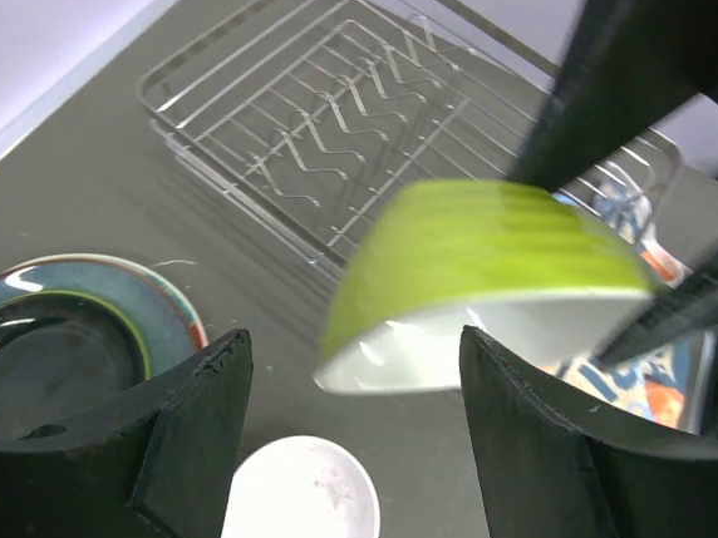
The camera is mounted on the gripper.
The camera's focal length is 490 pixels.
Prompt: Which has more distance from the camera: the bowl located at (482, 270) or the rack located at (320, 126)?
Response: the rack

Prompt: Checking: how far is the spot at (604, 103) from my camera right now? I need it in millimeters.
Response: approximately 144 mm

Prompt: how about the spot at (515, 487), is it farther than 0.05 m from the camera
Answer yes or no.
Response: yes

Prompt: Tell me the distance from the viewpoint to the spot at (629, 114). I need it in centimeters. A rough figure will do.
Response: approximately 15 cm

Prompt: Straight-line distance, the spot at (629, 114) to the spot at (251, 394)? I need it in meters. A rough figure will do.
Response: approximately 0.35 m

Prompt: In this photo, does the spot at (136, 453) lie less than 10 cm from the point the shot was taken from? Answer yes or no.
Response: yes

